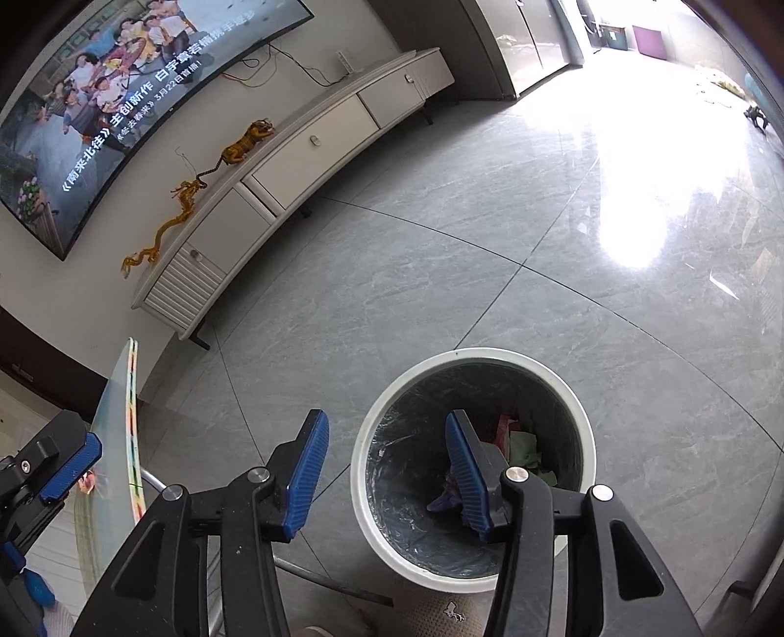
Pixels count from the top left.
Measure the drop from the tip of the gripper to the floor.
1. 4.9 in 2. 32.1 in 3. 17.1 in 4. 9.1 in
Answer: 3
